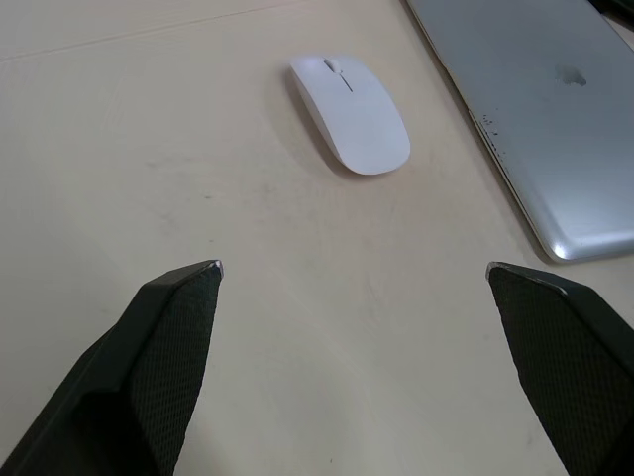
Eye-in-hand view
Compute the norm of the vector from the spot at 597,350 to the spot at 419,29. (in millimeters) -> Straight-line distance, the spot at 597,350 to the spot at 419,29: 358 mm.
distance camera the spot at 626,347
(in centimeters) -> The spot at 626,347 has a depth from the camera of 6.0 cm.
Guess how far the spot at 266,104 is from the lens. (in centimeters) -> The camera sees the spot at 266,104 at a depth of 27.1 cm.
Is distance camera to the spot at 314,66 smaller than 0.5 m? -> yep
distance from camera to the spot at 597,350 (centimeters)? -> In this image, the depth of the spot at 597,350 is roughly 6.2 cm.
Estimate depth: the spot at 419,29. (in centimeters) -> Along the camera's viewing axis, the spot at 419,29 is 35.1 cm out.
